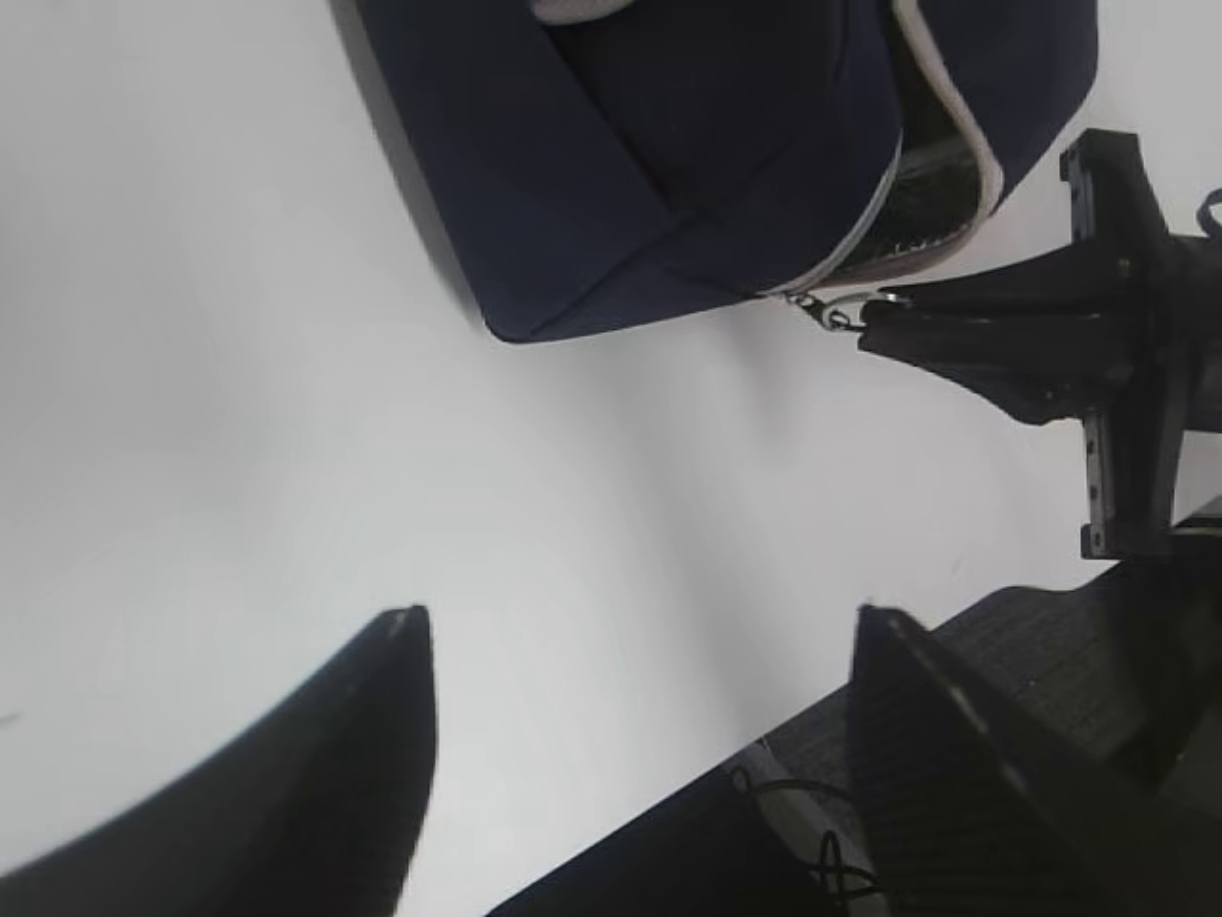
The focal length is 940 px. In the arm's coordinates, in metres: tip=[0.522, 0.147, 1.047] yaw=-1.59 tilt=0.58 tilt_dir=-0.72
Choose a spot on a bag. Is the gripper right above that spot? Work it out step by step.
Bag: pixel (667, 155)
Spot straight below the gripper: (344, 545)
Gap right in the image ≈ 0.074 m
Gap up in the image ≈ 0.125 m
Image right, in the arm's axes = (cos(yaw), sin(yaw)) = (cos(-1.59), sin(-1.59)) = (-0.019, -1.000)
Image up, in the arm's axes = (-sin(yaw), cos(yaw)) = (1.000, -0.019)
Move = gap right × image right + gap up × image up = 0.074 × (-0.019, -1.000) + 0.125 × (1.000, -0.019) = (0.124, -0.076) m
Target = tip + move = (0.522, 0.147) + (0.124, -0.076) = (0.646, 0.071) m
Distance to move = √(0.124² + (-0.076)²) = 0.145 m
Lined up (within 0.02 m)? 0.145 ≥ 0.02, so no
